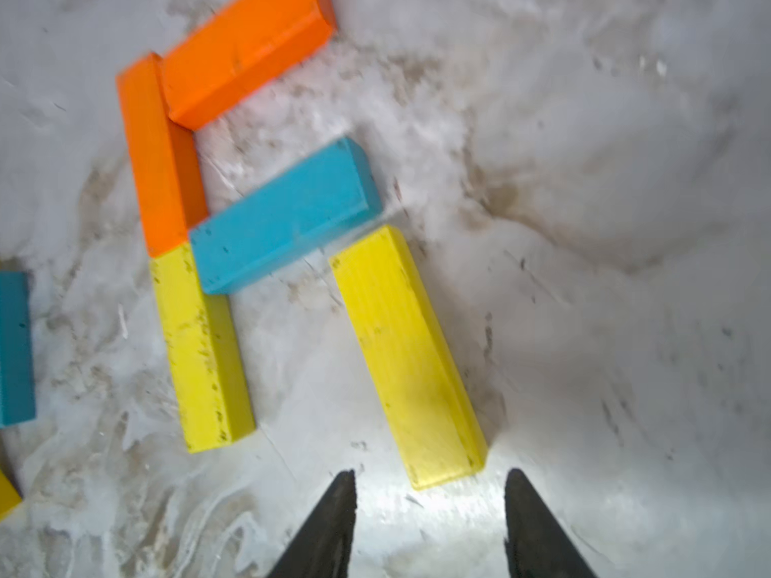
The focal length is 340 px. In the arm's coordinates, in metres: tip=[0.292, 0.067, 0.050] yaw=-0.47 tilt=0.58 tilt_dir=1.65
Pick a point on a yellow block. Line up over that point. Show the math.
Yellow block: at (439, 438)
Where the gripper would land: (456, 452)
Error right in the picture: about -0.005 m
Error up in the picture: about 0.004 m
Picture right, in the arm's axes = (cos(yaw), sin(yaw)) = (cos(-0.47), sin(-0.47)) = (0.892, -0.453)
Picture up, in the arm's axes = (-sin(yaw), cos(yaw)) = (0.453, 0.892)
Move = error right * picture right + error up * picture up = -0.005 * (0.892, -0.453) + 0.004 * (0.453, 0.892) = (-0.003, 0.006) m
Goal = tip + move = (0.292, 0.067) + (-0.003, 0.006) = (0.289, 0.073) m
Length of the move = sqrt((-0.003)^2 + 0.006^2) = 0.007 m
Lined up to begin with (within 0.02 m)? 0.007 < 0.02, so yes
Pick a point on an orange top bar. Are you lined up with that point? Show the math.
Orange top bar: at (163, 154)
Where the gripper would land: (456, 452)
Error right in the picture: about -0.141 m
Error up in the picture: about 0.114 m
Picture right, in the arm's axes = (cos(yaw), sin(yaw)) = (cos(-0.47), sin(-0.47)) = (0.892, -0.453)
Picture up, in the arm's axes = (-sin(yaw), cos(yaw)) = (0.453, 0.892)
Move = error right * picture right + error up * picture up = -0.141 * (0.892, -0.453) + 0.114 * (0.453, 0.892) = (-0.074, 0.166) m
Goal = tip + move = (0.292, 0.067) + (-0.074, 0.166) = (0.218, 0.233) m
Length of the move = sqrt((-0.074)^2 + 0.166^2) = 0.182 m
Lined up (within 0.02 m)? 0.182 >= 0.02, so no
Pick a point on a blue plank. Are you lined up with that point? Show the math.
Blue plank: at (321, 200)
Where the gripper would land: (456, 452)
Error right in the picture: about -0.054 m
Error up in the picture: about 0.086 m
Picture right, in the arm's axes = (cos(yaw), sin(yaw)) = (cos(-0.47), sin(-0.47)) = (0.892, -0.453)
Picture up, in the arm's axes = (-sin(yaw), cos(yaw)) = (0.453, 0.892)
Move = error right * picture right + error up * picture up = -0.054 * (0.892, -0.453) + 0.086 * (0.453, 0.892) = (-0.009, 0.101) m
Goal = tip + move = (0.292, 0.067) + (-0.009, 0.101) = (0.283, 0.168) m
Length of the move = sqrt((-0.009)^2 + 0.101^2) = 0.101 m
Lined up (within 0.02 m)? 0.101 >= 0.02, so no
